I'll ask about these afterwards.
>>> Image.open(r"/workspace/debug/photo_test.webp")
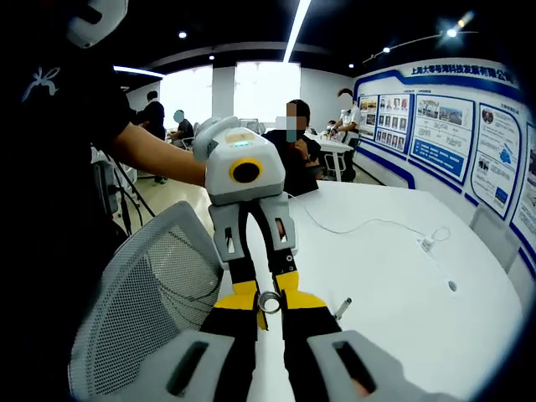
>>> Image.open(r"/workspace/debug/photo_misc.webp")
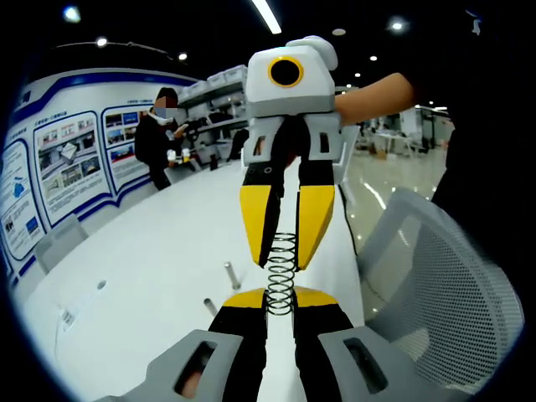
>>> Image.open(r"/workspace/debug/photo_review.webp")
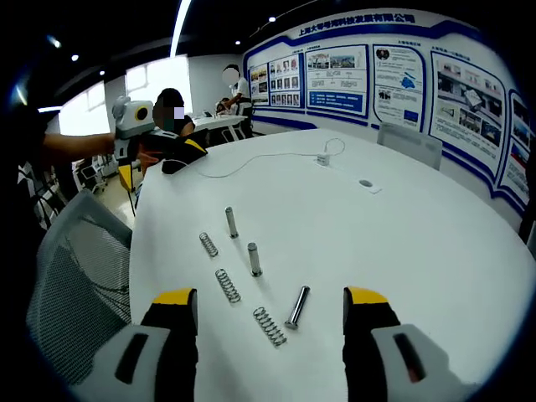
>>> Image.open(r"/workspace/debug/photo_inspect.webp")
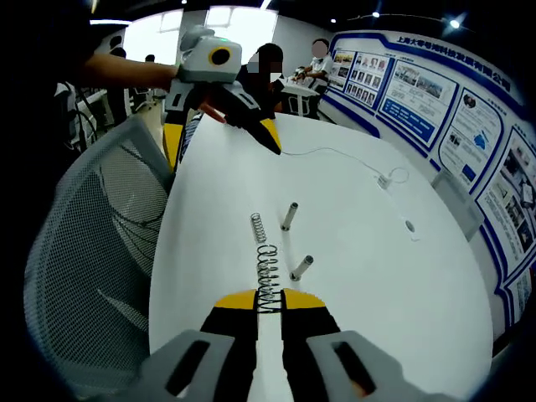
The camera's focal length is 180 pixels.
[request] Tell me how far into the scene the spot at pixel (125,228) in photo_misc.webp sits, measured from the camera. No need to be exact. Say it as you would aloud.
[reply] Fifty-nine centimetres
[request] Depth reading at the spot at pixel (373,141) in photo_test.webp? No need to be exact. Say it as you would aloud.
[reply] Three hundred twenty-six centimetres
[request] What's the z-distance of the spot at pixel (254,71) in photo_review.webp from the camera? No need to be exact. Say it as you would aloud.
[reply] Three hundred forty-three centimetres
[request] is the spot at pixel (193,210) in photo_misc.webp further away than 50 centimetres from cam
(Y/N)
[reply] Y
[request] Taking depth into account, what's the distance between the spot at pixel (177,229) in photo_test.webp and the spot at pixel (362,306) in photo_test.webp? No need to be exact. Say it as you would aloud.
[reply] Thirty-eight centimetres
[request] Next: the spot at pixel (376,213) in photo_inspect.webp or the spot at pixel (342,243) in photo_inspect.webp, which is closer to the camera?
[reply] The spot at pixel (342,243) in photo_inspect.webp
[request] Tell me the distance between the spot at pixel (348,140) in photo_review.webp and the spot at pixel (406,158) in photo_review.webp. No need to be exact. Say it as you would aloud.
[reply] Thirty-five centimetres
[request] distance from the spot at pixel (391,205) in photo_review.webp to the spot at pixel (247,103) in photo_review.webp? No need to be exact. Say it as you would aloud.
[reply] Two hundred seventy-four centimetres
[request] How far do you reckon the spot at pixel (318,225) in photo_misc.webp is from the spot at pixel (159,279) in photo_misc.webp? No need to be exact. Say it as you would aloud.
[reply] Thirty-nine centimetres
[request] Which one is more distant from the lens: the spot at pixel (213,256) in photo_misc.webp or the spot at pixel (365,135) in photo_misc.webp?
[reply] The spot at pixel (365,135) in photo_misc.webp
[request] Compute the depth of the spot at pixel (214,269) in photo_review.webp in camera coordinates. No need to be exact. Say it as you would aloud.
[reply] Twenty-five centimetres
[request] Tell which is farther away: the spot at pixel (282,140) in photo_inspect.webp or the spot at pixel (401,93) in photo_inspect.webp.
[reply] The spot at pixel (401,93) in photo_inspect.webp
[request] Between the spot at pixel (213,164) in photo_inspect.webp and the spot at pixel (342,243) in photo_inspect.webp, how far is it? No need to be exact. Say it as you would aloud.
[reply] Thirty-three centimetres
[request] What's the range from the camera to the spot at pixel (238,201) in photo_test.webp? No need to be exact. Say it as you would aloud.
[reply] Eighteen centimetres
